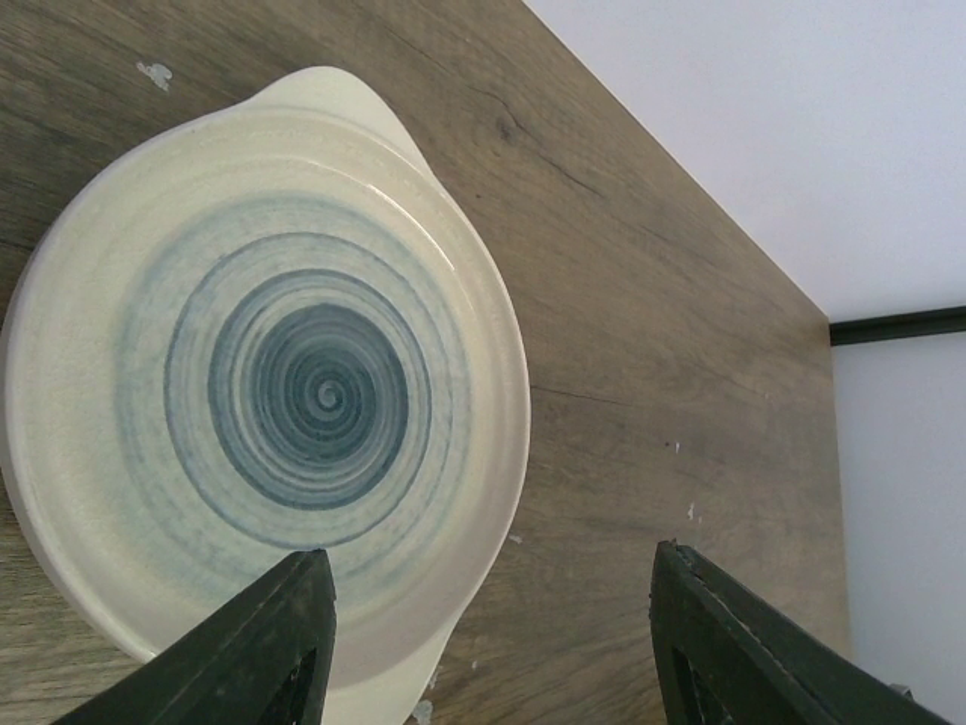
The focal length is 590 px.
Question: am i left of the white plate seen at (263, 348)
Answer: No

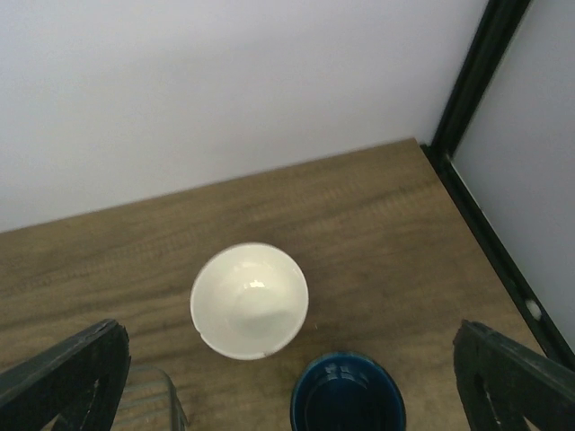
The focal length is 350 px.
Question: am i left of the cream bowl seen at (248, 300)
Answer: No

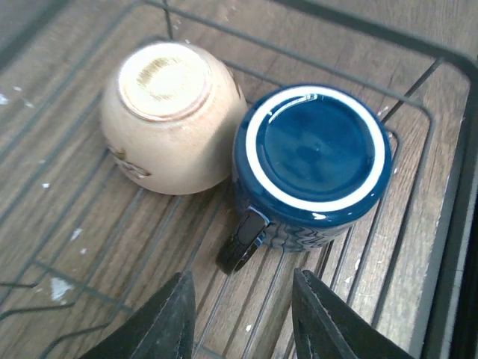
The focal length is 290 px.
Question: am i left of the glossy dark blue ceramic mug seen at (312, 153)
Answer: Yes

